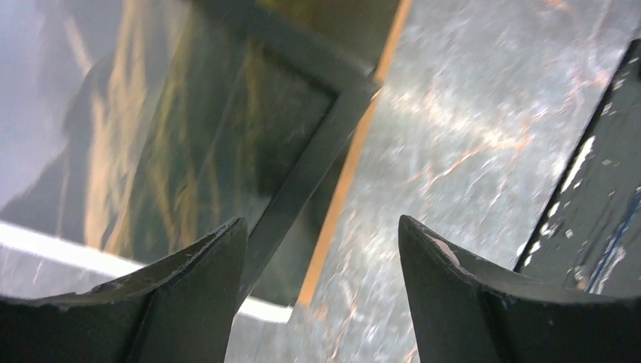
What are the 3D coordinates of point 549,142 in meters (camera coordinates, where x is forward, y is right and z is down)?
(0.251, 0.173, -0.031)

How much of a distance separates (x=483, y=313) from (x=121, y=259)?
0.884 feet

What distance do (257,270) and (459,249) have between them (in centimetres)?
18.7

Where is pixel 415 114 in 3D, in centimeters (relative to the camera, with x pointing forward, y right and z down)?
(24.4, 6.7, -5.1)

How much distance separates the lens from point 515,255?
0.267 metres

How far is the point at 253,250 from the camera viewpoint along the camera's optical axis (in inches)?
9.98

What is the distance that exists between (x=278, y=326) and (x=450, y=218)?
0.165m

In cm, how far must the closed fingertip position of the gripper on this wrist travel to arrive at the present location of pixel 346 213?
10.8

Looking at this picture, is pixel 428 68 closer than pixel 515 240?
Yes

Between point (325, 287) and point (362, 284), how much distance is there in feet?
0.099

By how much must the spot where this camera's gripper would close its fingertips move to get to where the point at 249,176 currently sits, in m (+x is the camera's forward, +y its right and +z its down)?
(0.094, -0.055, -0.023)

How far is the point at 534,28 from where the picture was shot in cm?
23.7

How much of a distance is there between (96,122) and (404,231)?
0.230 metres

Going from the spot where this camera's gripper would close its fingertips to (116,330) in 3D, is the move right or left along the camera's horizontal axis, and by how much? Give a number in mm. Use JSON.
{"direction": "left", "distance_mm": 34}

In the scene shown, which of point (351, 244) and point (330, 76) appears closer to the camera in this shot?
point (330, 76)

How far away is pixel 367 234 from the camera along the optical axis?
0.259 metres

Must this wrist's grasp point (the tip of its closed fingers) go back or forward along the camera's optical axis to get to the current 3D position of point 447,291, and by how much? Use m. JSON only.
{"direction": "back", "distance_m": 0.061}

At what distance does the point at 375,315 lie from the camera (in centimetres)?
27.2

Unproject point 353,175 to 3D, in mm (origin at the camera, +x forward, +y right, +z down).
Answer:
(251, 21, -6)

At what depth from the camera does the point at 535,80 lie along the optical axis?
0.797 feet

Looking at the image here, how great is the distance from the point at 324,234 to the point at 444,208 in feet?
0.319

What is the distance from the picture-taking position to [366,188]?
253 millimetres

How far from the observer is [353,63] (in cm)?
23.3

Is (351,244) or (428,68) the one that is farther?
(351,244)

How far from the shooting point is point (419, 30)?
23.4 cm
